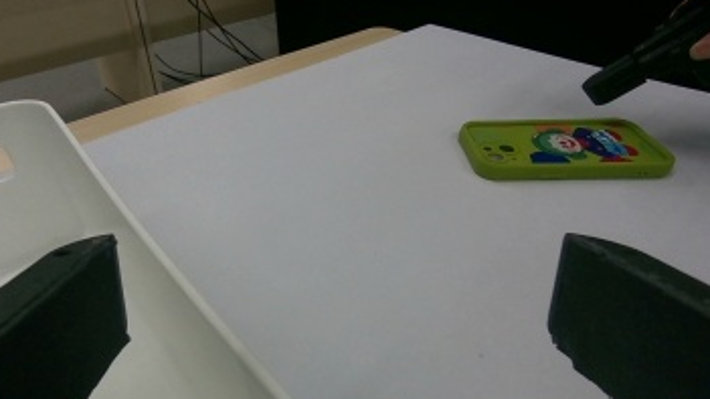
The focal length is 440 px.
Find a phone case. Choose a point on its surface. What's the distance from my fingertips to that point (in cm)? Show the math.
Where the fingertips would meet: pixel (340, 242), depth ~ 11.2 cm
Phone case: pixel (553, 148), depth ~ 35.2 cm
Ahead = object depth - fingertip depth = 35.2 - 11.2 = 24.0 cm
Right of the fingertips ~ 19.5 cm
Down from the fingertips ~ -6.1 cm
Straight-line distance = sqrt(ahead**2 + right**2 + down**2) = sqrt(24.0**2 + 19.5**2 + (-6.1)**2) = 31.5 cm
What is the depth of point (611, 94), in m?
0.371
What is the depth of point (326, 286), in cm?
25.4
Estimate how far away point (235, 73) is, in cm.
57.2
